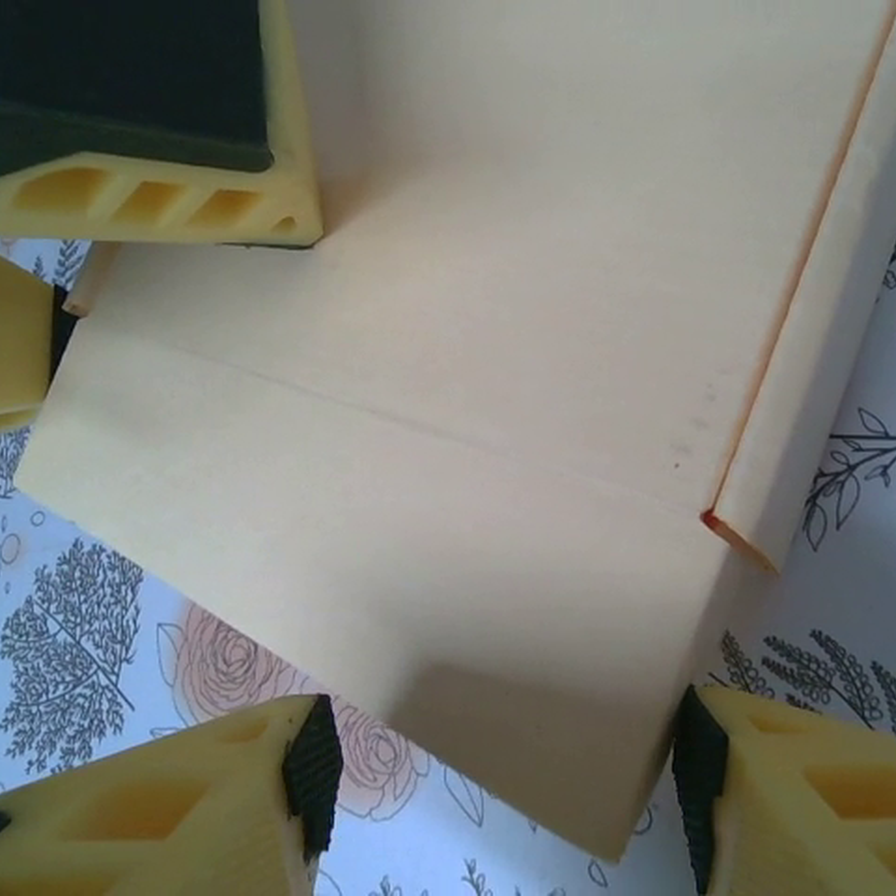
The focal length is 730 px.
Operator: How much approach distance remains between the fingertips and the paper box at 439,448?
Options: 28mm | 40mm
Robot: 28mm
Operator: Estimate the sideways and vertical offset of the paper box at 439,448 from the gripper's line of sight.
Options: 9mm left, then 26mm down | 9mm left, then 26mm up
Robot: 9mm left, then 26mm up
